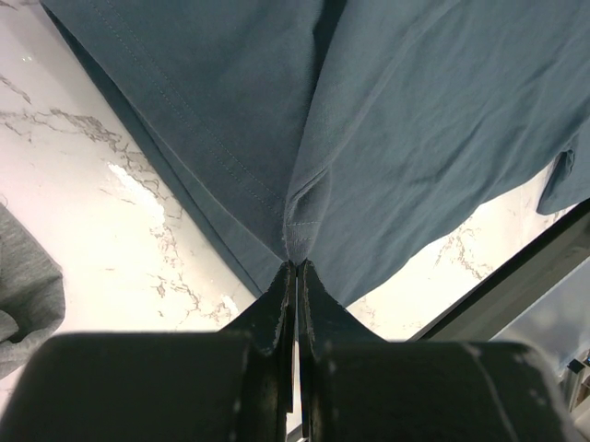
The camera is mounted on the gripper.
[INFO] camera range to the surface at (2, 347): 0.181m
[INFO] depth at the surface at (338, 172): 0.288m
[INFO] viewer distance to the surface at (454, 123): 0.322m
